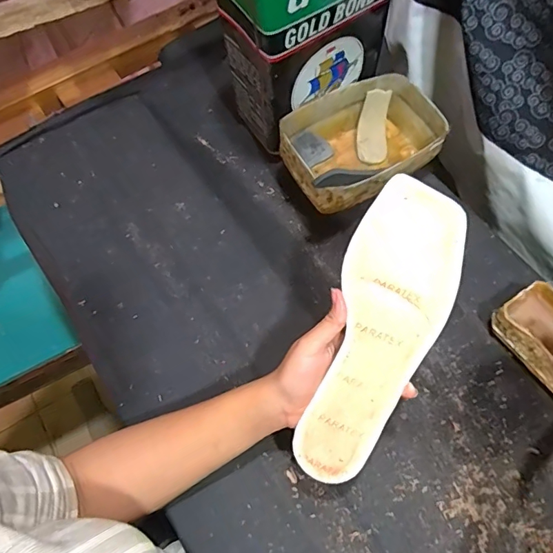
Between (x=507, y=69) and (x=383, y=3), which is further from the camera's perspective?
(x=507, y=69)

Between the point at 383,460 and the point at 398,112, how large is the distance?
16.35 inches

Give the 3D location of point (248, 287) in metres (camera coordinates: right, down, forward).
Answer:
(-0.032, 0.013, 0.519)

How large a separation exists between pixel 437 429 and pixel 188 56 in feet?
1.95

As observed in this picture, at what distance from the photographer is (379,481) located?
0.43 meters

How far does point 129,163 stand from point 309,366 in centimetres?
38.8

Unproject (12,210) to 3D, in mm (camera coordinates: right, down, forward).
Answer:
(-322, -80, 556)

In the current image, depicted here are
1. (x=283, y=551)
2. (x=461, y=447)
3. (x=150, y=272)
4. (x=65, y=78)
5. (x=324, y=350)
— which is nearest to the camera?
(x=324, y=350)

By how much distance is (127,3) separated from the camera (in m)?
0.93

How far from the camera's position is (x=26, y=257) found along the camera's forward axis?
0.83m

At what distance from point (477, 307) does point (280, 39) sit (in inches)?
13.65

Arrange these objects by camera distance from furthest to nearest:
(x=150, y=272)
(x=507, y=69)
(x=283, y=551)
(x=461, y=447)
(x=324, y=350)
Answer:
(x=507, y=69) → (x=150, y=272) → (x=461, y=447) → (x=283, y=551) → (x=324, y=350)

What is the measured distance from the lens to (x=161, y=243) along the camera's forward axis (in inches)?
21.38

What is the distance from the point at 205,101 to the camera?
2.160 ft

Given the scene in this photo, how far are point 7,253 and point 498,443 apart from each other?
0.82 m

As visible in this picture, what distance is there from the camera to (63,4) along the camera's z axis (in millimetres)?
471

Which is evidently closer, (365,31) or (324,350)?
(324,350)

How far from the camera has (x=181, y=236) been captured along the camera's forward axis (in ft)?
1.78

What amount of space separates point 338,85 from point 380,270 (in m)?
0.29

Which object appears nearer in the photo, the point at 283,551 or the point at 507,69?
the point at 283,551

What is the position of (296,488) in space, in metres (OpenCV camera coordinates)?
(0.019, 0.200, 0.431)

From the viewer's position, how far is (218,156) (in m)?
0.64

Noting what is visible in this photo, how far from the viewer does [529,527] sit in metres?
0.43
